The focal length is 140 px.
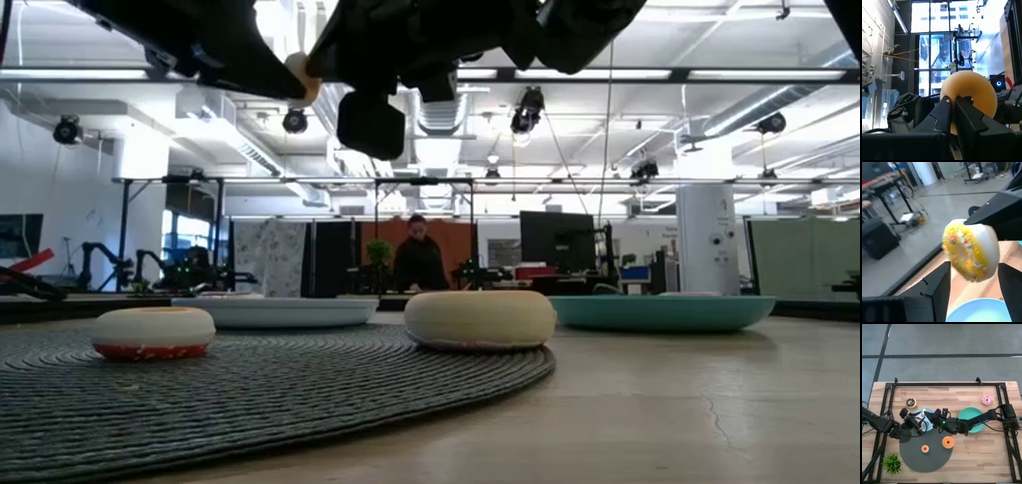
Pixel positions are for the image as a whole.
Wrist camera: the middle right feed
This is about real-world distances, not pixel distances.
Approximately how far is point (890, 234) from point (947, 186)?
291.4 cm

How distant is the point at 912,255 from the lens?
7.295 ft

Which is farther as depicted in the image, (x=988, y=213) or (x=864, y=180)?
(x=864, y=180)

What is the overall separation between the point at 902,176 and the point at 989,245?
11.224 ft

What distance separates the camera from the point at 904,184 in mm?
3352

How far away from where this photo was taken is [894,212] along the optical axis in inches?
151.84

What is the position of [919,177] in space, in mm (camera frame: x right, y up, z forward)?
(-759, 2210, 5081)

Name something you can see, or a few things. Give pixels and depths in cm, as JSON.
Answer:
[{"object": "small yellow-iced donut", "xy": [968, 251], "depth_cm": 8.7}, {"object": "light blue plate", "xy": [975, 311], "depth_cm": 28.9}]

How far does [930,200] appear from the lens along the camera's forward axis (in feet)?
13.507

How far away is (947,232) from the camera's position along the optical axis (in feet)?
0.335

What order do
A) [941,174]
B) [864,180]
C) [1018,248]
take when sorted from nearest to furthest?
[1018,248] < [864,180] < [941,174]

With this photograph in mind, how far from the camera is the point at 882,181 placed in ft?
9.681

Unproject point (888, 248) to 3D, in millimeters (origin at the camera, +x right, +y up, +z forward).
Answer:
(-874, -116, 2558)

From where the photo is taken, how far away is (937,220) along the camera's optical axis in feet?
9.660

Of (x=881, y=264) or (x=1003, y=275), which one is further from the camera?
(x=881, y=264)

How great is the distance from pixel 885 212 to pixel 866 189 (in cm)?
68.5

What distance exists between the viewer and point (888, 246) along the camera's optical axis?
2541mm

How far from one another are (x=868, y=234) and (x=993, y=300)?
2.365m
